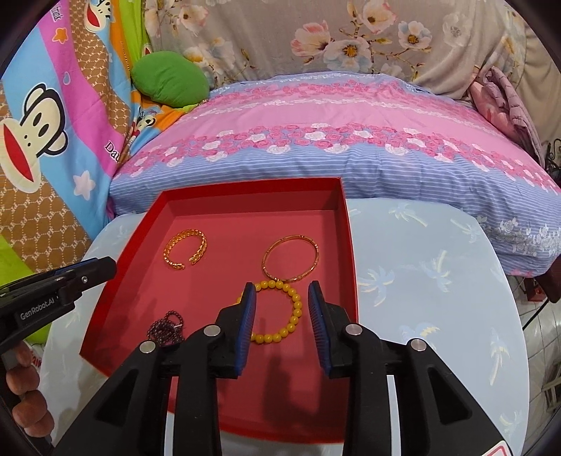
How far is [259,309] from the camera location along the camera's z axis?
0.191 meters

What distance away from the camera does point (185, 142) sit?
1.357ft

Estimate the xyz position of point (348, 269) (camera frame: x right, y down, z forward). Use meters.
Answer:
(0.054, 0.027, 0.167)

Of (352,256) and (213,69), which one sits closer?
(352,256)

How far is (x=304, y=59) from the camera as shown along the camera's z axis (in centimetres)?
73.5

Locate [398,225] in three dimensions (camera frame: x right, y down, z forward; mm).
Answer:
(140, -13, 235)

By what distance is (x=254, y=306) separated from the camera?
111mm

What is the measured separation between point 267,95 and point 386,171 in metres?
0.555

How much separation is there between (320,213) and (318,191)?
0.094 feet

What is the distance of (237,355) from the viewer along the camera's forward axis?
0.070 m

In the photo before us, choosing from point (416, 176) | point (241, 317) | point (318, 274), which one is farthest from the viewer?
point (416, 176)

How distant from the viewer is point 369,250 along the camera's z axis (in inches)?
8.53

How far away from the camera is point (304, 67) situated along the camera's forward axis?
772 millimetres

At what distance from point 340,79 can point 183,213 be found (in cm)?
82.0

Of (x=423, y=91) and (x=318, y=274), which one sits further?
(x=423, y=91)

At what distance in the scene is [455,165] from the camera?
0.263m

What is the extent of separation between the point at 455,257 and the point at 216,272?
0.273m
